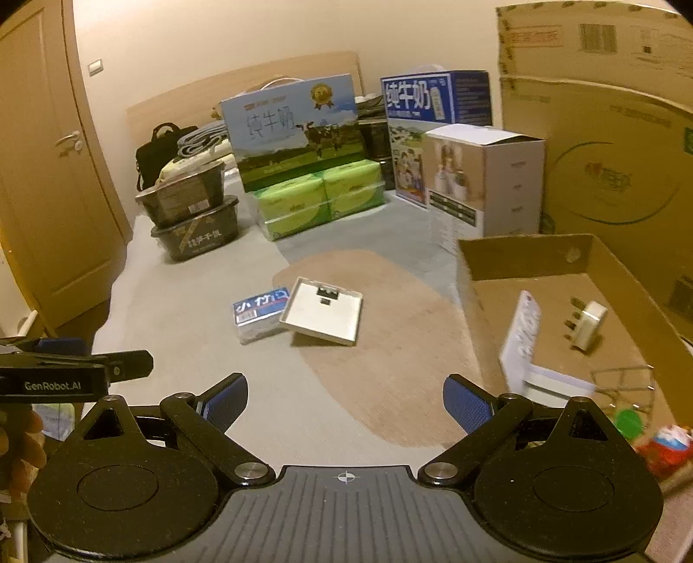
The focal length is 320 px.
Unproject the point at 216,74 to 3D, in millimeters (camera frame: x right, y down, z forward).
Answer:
(-675, -1181, 1298)

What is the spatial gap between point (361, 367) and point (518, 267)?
248mm

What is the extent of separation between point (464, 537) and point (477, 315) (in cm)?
28.0

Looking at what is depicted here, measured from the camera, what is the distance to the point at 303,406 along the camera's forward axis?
304 millimetres

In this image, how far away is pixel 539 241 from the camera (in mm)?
364

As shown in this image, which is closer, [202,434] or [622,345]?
[202,434]

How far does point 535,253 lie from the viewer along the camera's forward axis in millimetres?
374

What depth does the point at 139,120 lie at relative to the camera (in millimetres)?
1217

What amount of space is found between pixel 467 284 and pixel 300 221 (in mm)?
388

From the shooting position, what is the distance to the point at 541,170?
37.8cm

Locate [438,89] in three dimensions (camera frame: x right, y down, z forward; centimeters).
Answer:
(15.3, -34.6, 43.5)

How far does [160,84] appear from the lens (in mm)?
1199

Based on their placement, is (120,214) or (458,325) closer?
(458,325)

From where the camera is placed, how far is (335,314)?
389 mm

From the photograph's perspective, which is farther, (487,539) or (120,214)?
(120,214)

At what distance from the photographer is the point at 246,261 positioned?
571mm

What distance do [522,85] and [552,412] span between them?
1.569 ft

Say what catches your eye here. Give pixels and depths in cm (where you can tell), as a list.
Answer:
- white box (522, 336): 28.8 cm
- blue milk carton (433, 112): 47.4 cm
- open cardboard box (559, 277): 38.3 cm
- blue-labelled clear pack (259, 313)
- flat white square tray (323, 317): 38.1 cm
- white plug (586, 323): 26.3 cm
